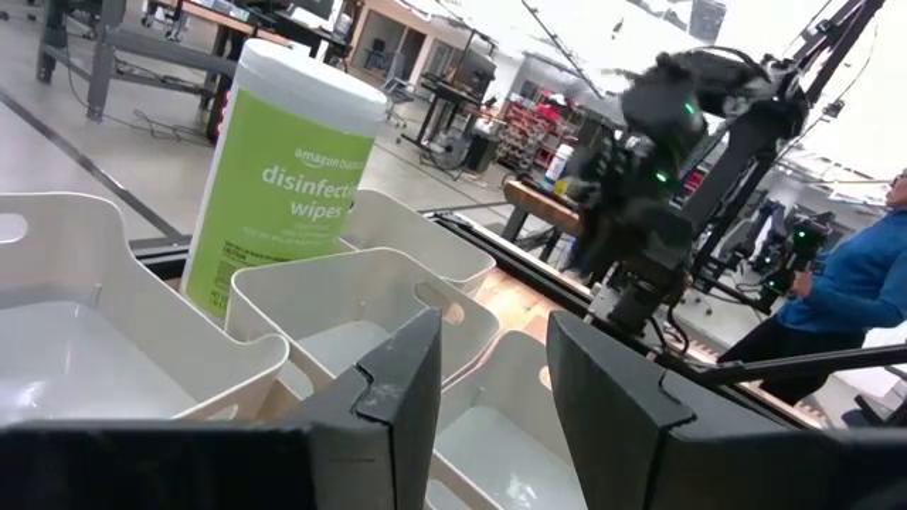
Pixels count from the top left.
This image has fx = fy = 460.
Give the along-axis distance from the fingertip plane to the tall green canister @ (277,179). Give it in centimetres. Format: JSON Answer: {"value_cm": 21.3}
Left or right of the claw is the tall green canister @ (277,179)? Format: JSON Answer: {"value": "left"}
